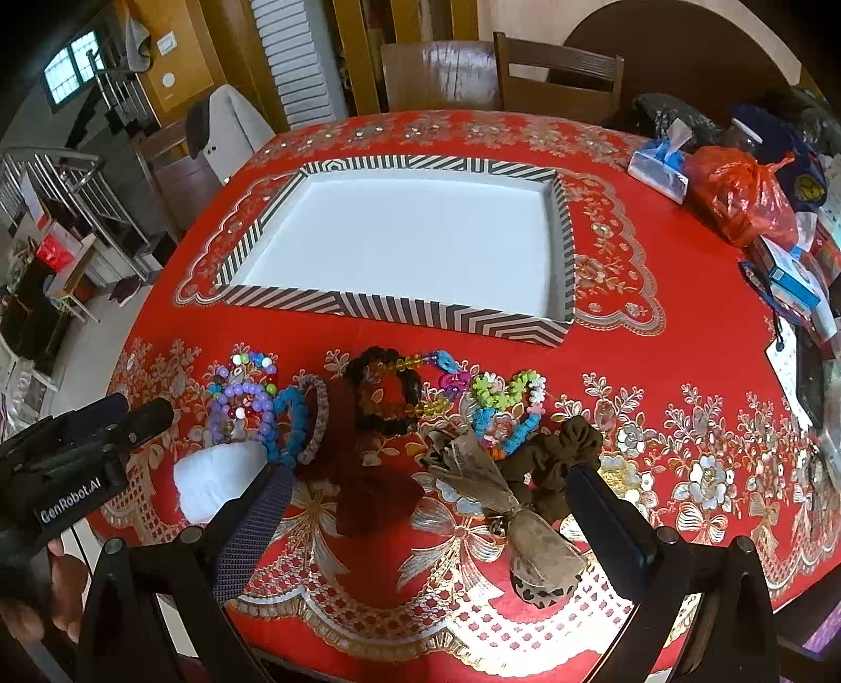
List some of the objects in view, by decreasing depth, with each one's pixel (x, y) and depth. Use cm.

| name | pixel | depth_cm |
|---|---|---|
| black beaded bracelet | [355, 372] | 24.0 |
| colorful beaded bracelet | [454, 381] | 23.6 |
| blue beaded bracelet | [290, 400] | 22.8 |
| colorful beaded bracelet | [492, 394] | 22.0 |
| brown fabric scrunchie | [548, 458] | 18.9 |
| white fluffy scrunchie | [206, 479] | 17.4 |

